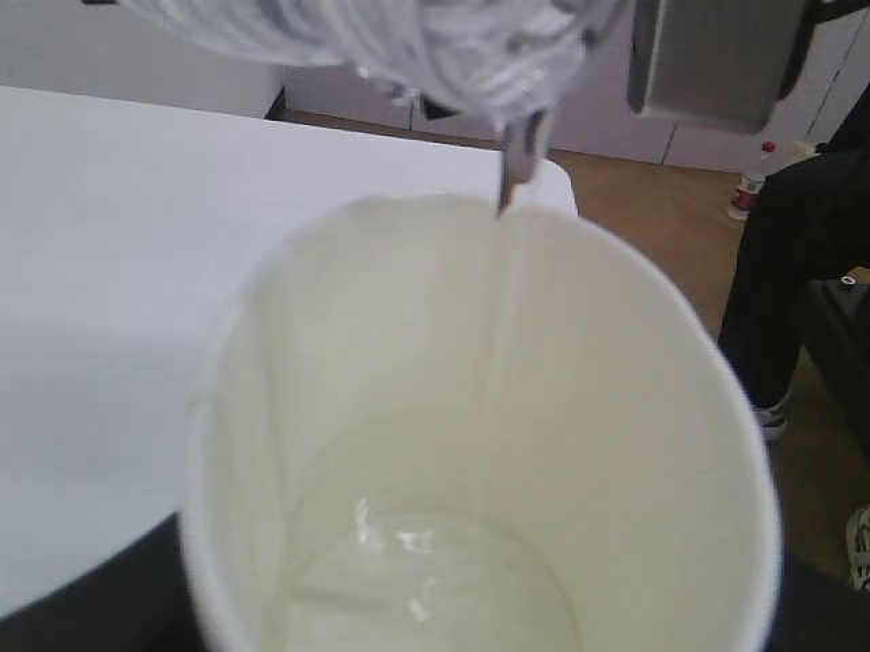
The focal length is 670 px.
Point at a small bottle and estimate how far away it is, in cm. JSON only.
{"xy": [736, 211], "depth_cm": 201.3}
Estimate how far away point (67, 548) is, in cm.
22.7
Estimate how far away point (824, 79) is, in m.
2.03
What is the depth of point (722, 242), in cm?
187.9
